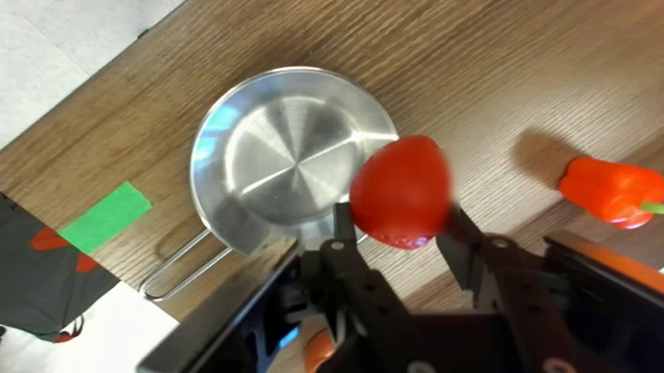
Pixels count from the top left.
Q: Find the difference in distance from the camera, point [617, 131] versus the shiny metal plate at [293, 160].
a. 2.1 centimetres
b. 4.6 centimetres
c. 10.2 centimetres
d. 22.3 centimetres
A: b.
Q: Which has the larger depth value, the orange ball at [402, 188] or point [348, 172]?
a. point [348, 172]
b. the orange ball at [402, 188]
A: a.
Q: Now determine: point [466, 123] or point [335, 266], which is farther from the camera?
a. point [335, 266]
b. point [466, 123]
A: b.
